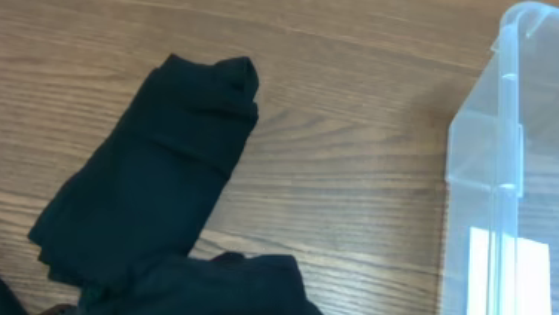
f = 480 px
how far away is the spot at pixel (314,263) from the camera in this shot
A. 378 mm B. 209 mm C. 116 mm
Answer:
A
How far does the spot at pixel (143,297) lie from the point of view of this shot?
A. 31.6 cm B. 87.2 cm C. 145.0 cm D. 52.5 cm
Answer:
A
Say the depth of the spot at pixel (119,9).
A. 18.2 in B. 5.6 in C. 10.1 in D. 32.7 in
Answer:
A
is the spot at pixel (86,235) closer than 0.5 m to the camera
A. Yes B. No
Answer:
A
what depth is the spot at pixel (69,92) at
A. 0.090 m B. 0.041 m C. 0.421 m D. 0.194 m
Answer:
C
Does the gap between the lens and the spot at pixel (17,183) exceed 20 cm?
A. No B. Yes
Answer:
B
